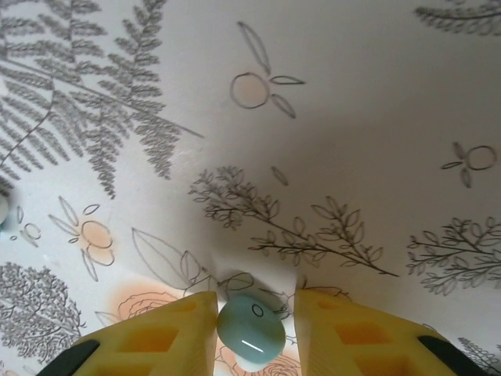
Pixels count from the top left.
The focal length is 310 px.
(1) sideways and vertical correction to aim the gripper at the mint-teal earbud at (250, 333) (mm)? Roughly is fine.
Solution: 2 mm left; 3 mm down
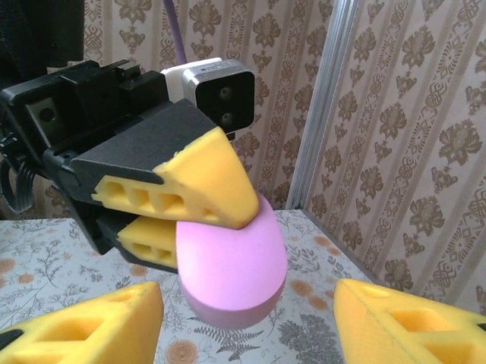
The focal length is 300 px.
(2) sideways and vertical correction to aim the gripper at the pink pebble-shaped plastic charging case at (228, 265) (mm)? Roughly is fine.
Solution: 7 mm left; 2 mm up
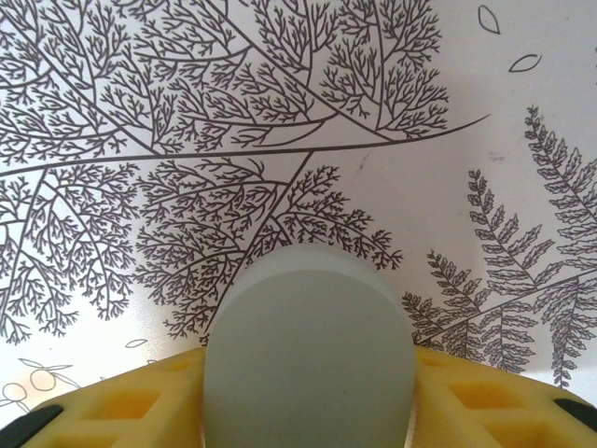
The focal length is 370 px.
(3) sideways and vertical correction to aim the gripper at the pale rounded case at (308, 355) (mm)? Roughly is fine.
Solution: 0 mm right; 20 mm up
